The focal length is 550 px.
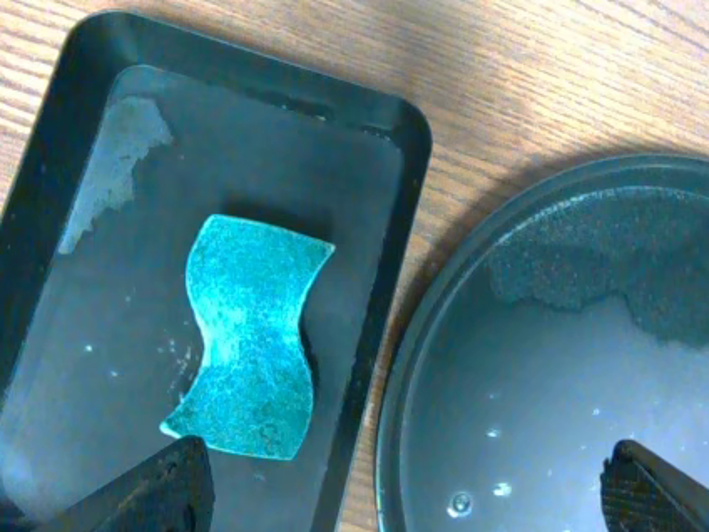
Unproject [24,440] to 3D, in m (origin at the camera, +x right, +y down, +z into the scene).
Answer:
(-0.169, 0.090, 0.294)

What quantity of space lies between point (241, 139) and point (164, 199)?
5.5cm

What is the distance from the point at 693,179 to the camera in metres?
0.329

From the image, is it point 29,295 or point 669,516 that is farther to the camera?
point 29,295

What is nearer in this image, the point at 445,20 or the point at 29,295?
the point at 29,295

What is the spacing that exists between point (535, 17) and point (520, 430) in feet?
0.868

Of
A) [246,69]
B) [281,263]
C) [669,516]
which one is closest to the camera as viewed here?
[669,516]

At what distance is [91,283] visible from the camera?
0.305 m

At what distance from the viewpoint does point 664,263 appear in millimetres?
331

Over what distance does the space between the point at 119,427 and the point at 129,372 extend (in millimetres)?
29

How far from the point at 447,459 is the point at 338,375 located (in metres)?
0.078

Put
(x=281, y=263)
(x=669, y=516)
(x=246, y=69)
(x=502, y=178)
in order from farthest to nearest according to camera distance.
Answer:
(x=502, y=178) > (x=246, y=69) > (x=281, y=263) > (x=669, y=516)

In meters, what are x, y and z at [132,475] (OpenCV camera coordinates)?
(-0.031, 0.029, 0.079)

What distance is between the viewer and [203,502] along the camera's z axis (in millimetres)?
100

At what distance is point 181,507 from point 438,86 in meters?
0.302

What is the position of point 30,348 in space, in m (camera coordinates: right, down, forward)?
(-0.168, 0.043, 0.299)

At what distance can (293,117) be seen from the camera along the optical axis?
0.325 meters

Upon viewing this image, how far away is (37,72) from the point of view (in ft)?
1.045

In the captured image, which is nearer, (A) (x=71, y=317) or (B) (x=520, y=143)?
(A) (x=71, y=317)

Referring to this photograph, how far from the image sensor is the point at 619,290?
327mm

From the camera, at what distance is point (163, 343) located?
304 millimetres

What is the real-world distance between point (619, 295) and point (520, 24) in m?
0.187

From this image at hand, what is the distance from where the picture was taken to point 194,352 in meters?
0.305
